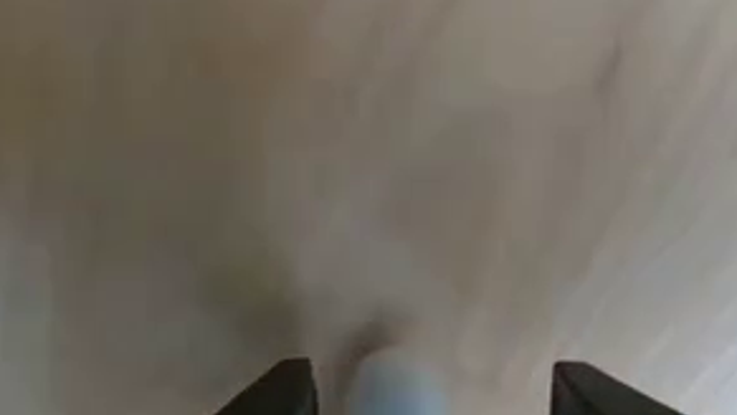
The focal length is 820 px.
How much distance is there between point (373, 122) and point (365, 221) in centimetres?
1.3

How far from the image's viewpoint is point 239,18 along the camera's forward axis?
3.56 inches

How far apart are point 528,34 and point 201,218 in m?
0.045

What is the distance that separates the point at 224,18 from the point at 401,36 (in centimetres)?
2.0

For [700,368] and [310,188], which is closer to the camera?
[310,188]

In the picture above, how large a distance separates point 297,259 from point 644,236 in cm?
4.8

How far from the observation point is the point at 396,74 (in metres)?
0.097

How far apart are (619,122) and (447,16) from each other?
1.08 inches

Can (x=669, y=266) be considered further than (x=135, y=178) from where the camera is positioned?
Yes

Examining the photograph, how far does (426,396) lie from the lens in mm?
120

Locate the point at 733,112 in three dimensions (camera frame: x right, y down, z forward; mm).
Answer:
(47, -12, 107)

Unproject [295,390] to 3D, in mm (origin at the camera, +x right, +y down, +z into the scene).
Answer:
(-8, 21, 94)

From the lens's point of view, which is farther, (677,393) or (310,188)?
(677,393)

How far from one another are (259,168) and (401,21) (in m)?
0.024

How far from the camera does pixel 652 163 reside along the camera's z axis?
0.108 metres

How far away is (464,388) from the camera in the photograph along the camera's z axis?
12.1cm

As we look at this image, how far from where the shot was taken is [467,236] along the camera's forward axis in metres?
0.109

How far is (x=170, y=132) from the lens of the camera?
0.095m

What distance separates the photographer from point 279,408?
8.7 cm

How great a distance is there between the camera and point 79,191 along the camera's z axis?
0.316 feet

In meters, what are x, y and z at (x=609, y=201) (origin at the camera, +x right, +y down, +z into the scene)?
(0.032, -0.001, 0.110)
